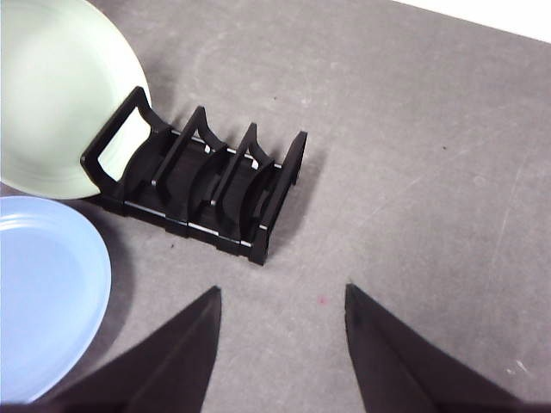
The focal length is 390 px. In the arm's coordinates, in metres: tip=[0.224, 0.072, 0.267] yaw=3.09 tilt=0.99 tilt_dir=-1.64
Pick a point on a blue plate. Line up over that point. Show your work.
Blue plate: pixel (54, 264)
Spot straight below the gripper: (272, 412)
Error right in the picture ≈ -0.207 m
Error up in the picture ≈ 0.117 m
Picture right, in the arm's axes = (cos(yaw), sin(yaw)) = (cos(3.09), sin(3.09)) = (-0.999, 0.052)
Picture up, in the arm's axes = (-sin(yaw), cos(yaw)) = (-0.052, -0.999)
Move = error right × picture right + error up × picture up = -0.207 × (-0.999, 0.052) + 0.117 × (-0.052, -0.999) = (0.201, -0.128) m
New position = tip + move = (0.224, 0.072) + (0.201, -0.128) = (0.425, -0.056) m
Distance to move = √(0.201² + (-0.128)²) = 0.238 m
Lined up already (within 0.02 m)? 0.238 ≥ 0.02, so no
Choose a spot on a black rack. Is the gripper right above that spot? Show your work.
Black rack: pixel (164, 180)
Spot straight below the gripper: (272, 412)
Error right in the picture ≈ -0.104 m
Error up in the picture ≈ 0.176 m
Picture right, in the arm's axes = (cos(yaw), sin(yaw)) = (cos(3.09), sin(3.09)) = (-0.999, 0.052)
Picture up, in the arm's axes = (-sin(yaw), cos(yaw)) = (-0.052, -0.999)
Move = error right × picture right + error up × picture up = -0.104 × (-0.999, 0.052) + 0.176 × (-0.052, -0.999) = (0.095, -0.181) m
New position = tip + move = (0.224, 0.072) + (0.095, -0.181) = (0.319, -0.109) m
Distance to move = √(0.095² + (-0.181)²) = 0.204 m
Lined up (within 0.02 m)? 0.204 ≥ 0.02, so no
